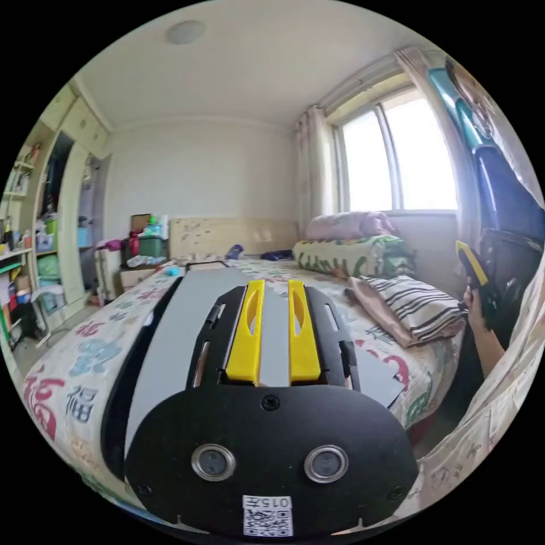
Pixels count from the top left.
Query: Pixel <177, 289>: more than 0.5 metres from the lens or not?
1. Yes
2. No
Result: 1
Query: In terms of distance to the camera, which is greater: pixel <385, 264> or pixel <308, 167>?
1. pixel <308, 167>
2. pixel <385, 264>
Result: 1
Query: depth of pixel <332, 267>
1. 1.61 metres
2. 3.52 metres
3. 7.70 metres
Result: 1
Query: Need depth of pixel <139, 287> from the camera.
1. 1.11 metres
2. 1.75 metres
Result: 1
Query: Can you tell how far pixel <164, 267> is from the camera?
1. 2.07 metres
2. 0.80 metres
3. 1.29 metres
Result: 1
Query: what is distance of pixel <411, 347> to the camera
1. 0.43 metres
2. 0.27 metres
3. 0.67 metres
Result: 1
